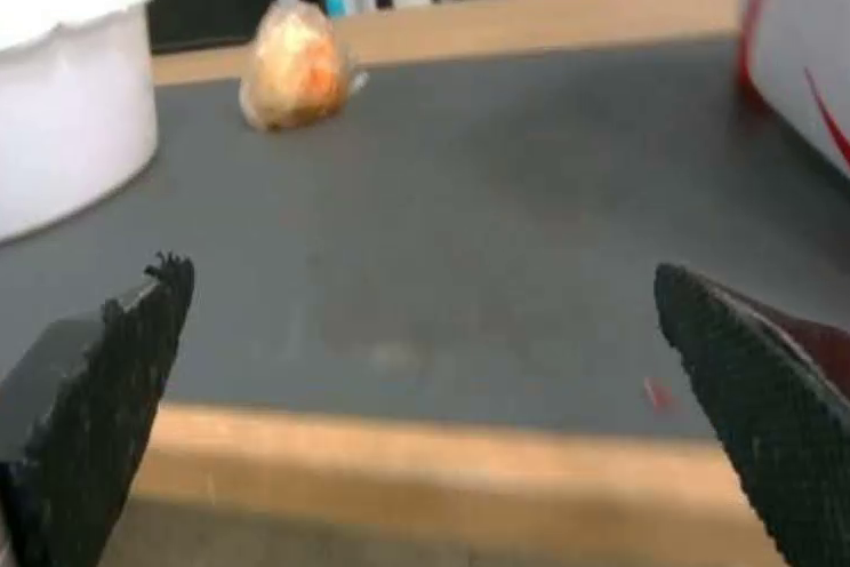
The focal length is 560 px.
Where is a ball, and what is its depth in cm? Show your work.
Location: (297, 84)
Edge pixels: (239, 90), (339, 42)
Size in pixels = √((339 - 239)² + (90 - 42)²) = 111 px
Physical size ≈ 8.9 cm
Depth = focal length × physical size / size in pixels = 560 × 8.9 / 111 = 44.9 cm
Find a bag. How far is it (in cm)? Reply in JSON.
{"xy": [838, 36], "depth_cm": 21.8}
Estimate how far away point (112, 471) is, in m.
0.092
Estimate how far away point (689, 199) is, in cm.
30.3
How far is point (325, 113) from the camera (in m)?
0.475
